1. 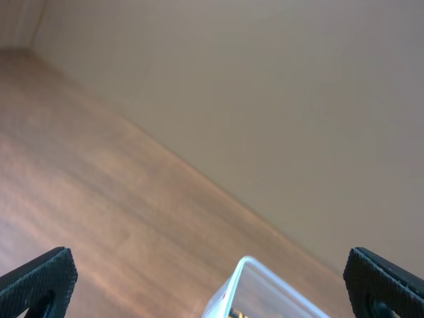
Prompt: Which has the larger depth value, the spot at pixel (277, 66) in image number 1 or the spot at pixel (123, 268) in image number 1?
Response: the spot at pixel (277, 66) in image number 1

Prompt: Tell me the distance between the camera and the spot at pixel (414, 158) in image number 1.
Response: 56.7 cm

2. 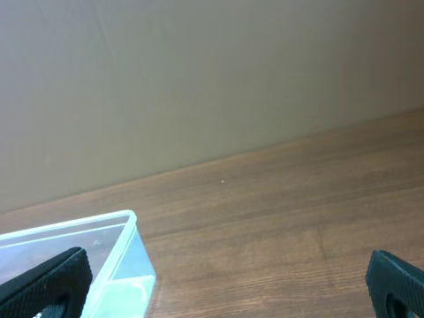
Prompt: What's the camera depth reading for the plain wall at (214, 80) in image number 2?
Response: 57.4 cm

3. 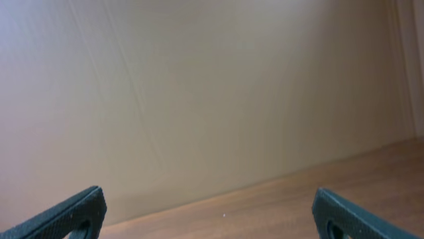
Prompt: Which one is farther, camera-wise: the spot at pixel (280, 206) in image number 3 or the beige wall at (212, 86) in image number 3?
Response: the beige wall at (212, 86) in image number 3

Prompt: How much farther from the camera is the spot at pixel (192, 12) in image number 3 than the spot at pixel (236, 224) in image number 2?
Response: 14.6 cm

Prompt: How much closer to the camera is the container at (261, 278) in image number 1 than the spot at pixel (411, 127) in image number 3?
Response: 22.5 cm

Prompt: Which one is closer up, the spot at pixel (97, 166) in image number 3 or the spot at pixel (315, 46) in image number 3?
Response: the spot at pixel (315, 46) in image number 3

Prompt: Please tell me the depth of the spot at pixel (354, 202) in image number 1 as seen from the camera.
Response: 62.9 cm

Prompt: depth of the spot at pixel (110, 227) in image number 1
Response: 42.3 cm

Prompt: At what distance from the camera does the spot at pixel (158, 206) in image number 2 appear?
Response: 53.3 cm

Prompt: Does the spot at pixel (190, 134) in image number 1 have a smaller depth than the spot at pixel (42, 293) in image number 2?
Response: no

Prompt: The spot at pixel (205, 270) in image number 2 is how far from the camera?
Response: 35.5 cm

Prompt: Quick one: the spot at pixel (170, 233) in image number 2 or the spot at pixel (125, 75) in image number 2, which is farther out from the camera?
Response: the spot at pixel (125, 75) in image number 2

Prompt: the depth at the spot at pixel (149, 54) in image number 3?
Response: 59.0 cm

